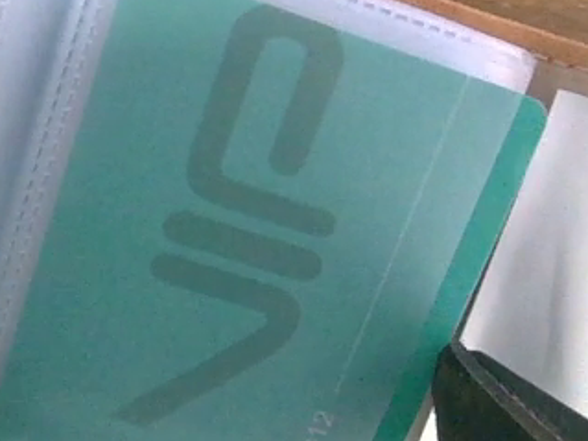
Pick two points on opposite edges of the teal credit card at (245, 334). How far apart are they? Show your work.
Real size ≈ 5.4 cm
Endpoints: (37, 266), (424, 394)
Apparent size = √((424 - 37)² + (394 - 266)²) = 408 px
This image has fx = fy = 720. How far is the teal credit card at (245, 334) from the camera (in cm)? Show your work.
Depth = focal length × real size / apparent size = 720 × 5.4 / 408 = 9.5 cm
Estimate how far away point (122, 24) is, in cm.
8.3
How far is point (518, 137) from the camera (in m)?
0.088
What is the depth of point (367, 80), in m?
0.086
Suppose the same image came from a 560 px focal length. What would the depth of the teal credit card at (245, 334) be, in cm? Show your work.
Depth = focal length × real size / apparent size = 560 × 5.4 / 408 = 7.4 cm
